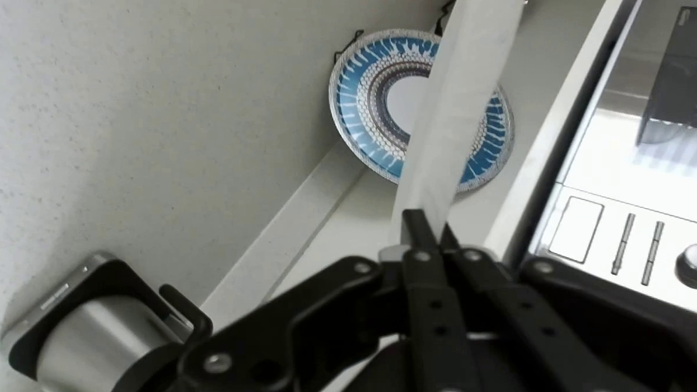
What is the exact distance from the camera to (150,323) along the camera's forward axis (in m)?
0.572

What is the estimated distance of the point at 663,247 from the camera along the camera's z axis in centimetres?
36.1

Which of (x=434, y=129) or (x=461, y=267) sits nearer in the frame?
(x=461, y=267)

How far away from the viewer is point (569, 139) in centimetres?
46.1

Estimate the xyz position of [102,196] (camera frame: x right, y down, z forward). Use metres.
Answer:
(-0.338, 0.001, 0.585)

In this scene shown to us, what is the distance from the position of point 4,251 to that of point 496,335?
0.601 m

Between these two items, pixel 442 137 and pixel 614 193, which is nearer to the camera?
pixel 442 137

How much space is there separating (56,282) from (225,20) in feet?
1.470

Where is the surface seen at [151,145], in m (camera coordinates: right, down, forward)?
(-0.290, -0.075, 0.625)

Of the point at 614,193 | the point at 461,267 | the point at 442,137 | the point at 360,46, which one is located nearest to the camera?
the point at 461,267

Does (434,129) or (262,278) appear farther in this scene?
(262,278)

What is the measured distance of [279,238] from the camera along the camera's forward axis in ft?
2.907

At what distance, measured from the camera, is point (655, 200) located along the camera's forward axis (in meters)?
0.388

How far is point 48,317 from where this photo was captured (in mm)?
538

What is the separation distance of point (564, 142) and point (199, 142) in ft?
1.745

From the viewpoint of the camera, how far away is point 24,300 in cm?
53.9

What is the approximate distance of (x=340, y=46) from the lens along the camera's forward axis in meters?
0.933

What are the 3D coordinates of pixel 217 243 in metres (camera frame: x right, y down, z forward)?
(-0.246, 0.088, 0.799)

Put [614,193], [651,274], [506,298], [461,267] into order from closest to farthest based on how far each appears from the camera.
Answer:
[506,298], [461,267], [651,274], [614,193]

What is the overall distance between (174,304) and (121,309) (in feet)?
0.229

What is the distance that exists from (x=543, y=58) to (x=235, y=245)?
0.895 meters

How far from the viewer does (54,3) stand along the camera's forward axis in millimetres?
474

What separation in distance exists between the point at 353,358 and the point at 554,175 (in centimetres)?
38.6
